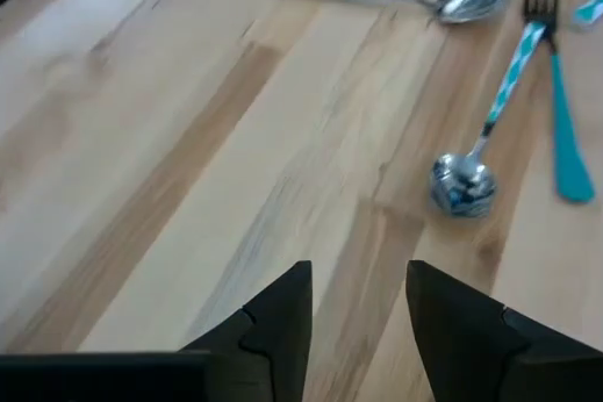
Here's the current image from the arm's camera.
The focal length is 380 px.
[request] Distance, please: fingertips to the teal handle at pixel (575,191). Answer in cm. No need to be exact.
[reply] 17 cm
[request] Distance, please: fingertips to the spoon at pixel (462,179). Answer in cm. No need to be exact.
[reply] 12 cm
